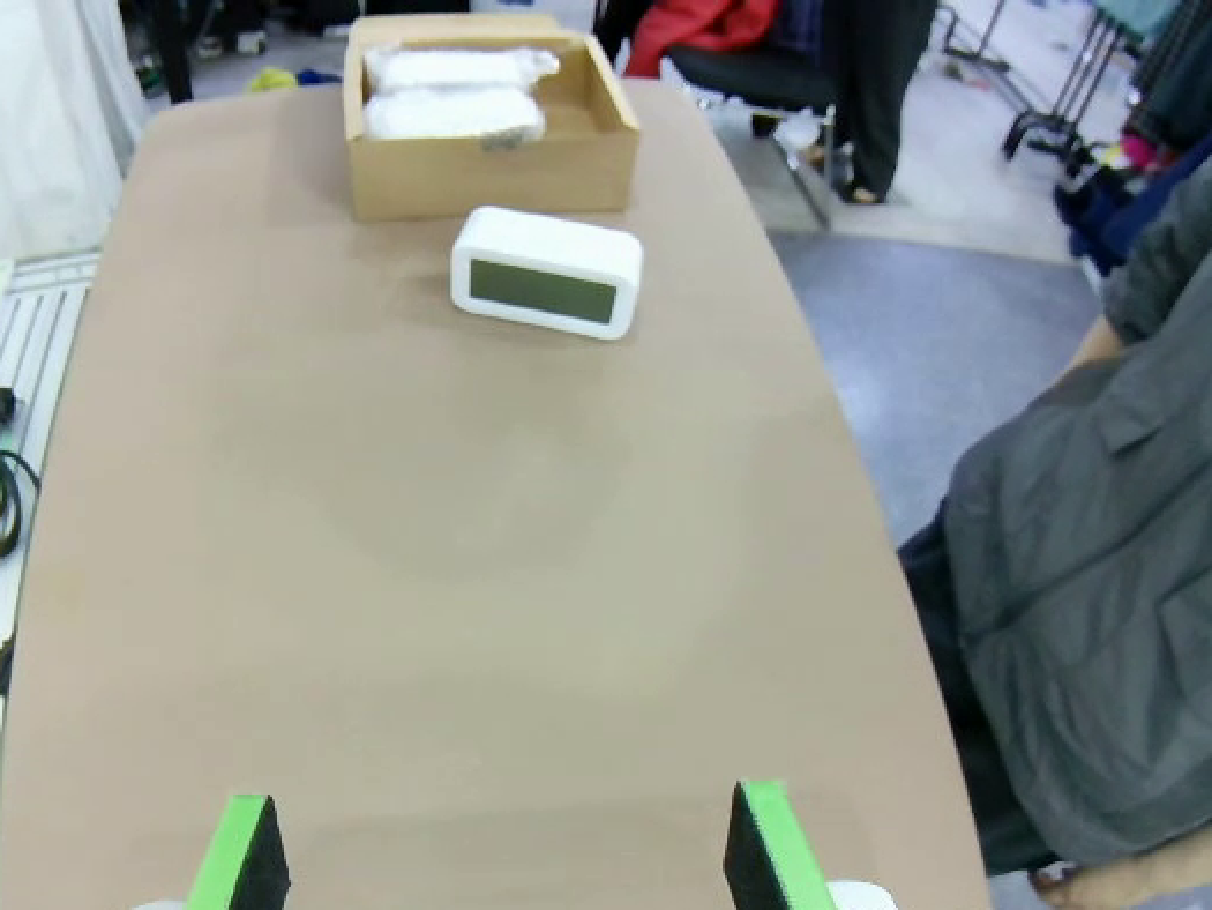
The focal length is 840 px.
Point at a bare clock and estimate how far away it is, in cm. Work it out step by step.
Pixel: (545, 271)
Edges: (454, 253), (637, 290)
Span in pixels = √((637 - 454)² + (290 - 253)²) = 187 px
Physical span ≈ 13.5 cm
Distance = focal length · physical span / span in pixels = 840 · 13.5 / 187 = 60.6 cm
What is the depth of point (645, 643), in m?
0.504
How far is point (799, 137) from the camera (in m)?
2.374
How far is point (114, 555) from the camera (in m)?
0.519
